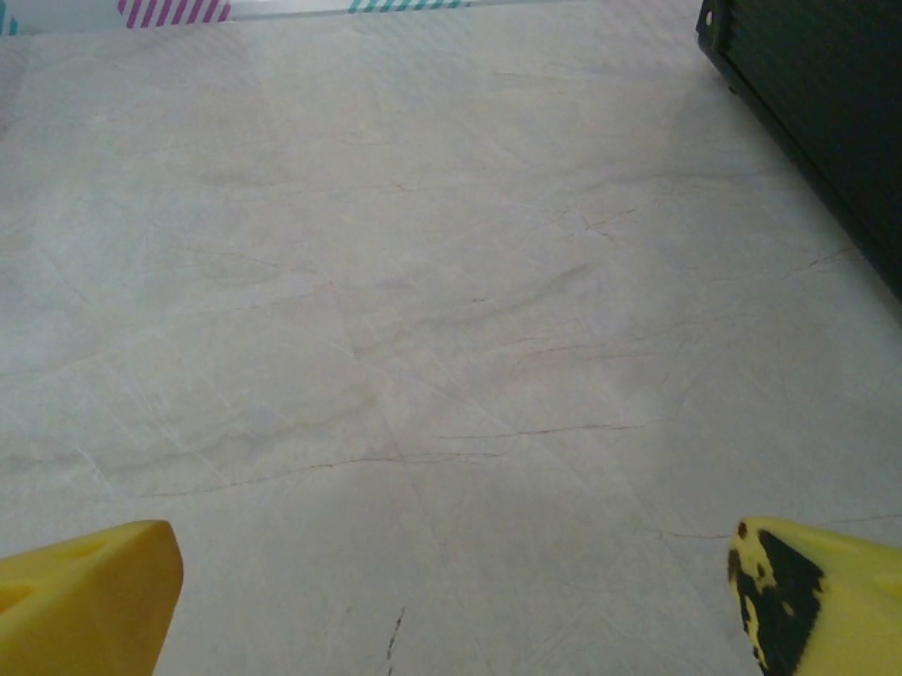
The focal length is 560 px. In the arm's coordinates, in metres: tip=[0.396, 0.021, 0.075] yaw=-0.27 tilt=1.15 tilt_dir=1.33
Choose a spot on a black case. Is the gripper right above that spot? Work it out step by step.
Black case: pixel (825, 113)
Spot straight below the gripper: (471, 632)
Error right in the image ≈ 0.133 m
Error up in the image ≈ 0.155 m
Image right, in the arm's axes = (cos(yaw), sin(yaw)) = (cos(-0.27), sin(-0.27)) = (0.964, -0.267)
Image up, in the arm's axes = (-sin(yaw), cos(yaw)) = (0.267, 0.964)
Move = error right × image right + error up × image up = 0.133 × (0.964, -0.267) + 0.155 × (0.267, 0.964) = (0.170, 0.114) m
Target = tip + move = (0.396, 0.021) + (0.170, 0.114) = (0.566, 0.135) m
Distance to move = √(0.170² + 0.114²) = 0.205 m
Lined up (within 0.02 m)? 0.205 ≥ 0.02, so no
